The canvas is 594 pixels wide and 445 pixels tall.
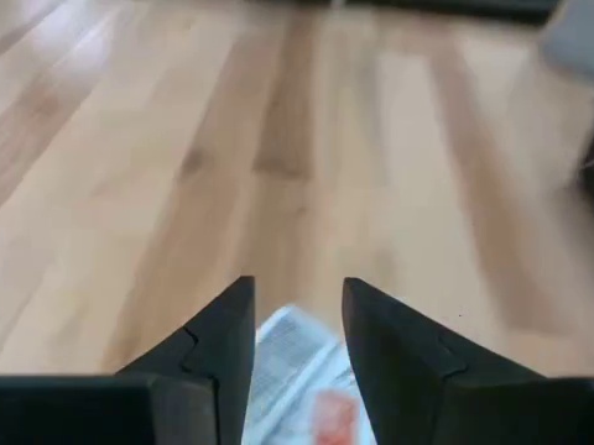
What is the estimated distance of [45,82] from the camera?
0.282 metres

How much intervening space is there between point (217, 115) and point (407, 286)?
0.171 meters

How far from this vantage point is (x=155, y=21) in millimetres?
363

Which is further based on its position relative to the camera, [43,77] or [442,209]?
[43,77]

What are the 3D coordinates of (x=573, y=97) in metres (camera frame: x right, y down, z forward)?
(0.230, -0.105, 0.355)

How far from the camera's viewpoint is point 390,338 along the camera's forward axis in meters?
0.077

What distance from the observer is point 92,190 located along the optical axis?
0.721ft

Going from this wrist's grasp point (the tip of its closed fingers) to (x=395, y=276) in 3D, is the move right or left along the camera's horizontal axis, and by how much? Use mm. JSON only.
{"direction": "right", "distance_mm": 49}

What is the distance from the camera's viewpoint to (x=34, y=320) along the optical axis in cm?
16.7

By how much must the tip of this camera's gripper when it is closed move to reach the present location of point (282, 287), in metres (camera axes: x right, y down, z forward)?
(-0.008, 0.013, 0.087)

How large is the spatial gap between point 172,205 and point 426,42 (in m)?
0.305

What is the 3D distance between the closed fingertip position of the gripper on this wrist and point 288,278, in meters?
0.091

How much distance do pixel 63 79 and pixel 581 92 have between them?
424mm

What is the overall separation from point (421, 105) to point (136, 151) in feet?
0.702

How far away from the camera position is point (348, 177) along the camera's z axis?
0.835ft

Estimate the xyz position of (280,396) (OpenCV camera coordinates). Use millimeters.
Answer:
(-7, 71, 163)

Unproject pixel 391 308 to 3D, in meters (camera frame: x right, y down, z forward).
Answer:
(0.020, 0.018, 0.087)

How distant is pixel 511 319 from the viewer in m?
0.202

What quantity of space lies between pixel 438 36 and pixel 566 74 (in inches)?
4.59

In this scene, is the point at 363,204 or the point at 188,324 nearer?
the point at 188,324

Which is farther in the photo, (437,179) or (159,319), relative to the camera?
(437,179)

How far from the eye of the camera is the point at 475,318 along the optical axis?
0.200 metres

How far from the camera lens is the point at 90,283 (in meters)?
0.183

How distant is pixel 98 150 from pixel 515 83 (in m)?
0.341

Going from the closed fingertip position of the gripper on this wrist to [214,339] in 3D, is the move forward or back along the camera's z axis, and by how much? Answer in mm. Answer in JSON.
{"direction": "back", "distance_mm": 41}

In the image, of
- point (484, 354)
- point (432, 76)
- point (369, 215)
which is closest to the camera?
point (484, 354)

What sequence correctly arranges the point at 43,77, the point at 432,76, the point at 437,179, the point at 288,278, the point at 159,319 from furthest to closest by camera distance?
the point at 432,76, the point at 43,77, the point at 437,179, the point at 288,278, the point at 159,319
